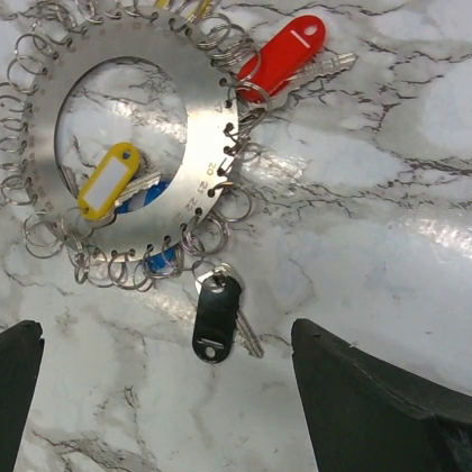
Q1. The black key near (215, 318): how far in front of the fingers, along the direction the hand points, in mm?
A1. 51 millimetres

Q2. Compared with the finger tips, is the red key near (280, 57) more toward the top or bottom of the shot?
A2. top

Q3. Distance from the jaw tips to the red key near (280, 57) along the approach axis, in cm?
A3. 13.5 centimetres

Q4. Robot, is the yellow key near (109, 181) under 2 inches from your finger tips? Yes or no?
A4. no

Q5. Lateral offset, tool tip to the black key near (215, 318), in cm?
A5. 2.4 centimetres to the right

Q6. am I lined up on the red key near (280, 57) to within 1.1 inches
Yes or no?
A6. no

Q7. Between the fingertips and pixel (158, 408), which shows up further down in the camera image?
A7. pixel (158, 408)

